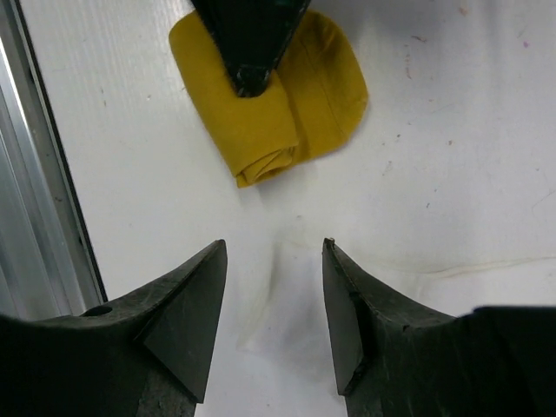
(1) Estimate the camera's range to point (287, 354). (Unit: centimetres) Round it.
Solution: roughly 23 centimetres
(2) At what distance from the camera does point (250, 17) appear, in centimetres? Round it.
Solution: roughly 14 centimetres
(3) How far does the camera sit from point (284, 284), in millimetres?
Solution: roughly 223 millimetres
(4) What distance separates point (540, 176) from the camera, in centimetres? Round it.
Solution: roughly 21 centimetres
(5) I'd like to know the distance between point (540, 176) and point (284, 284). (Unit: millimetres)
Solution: roughly 173 millimetres
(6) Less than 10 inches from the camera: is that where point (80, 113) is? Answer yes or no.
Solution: yes
